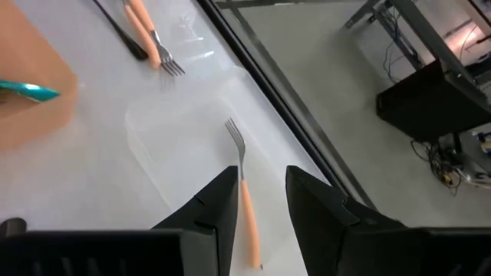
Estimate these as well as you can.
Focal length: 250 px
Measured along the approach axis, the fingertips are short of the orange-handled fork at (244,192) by one hundred ninety-six millimetres.
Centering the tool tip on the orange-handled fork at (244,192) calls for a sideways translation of eleven millimetres to the left.
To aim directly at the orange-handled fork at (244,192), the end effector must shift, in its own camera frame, down.
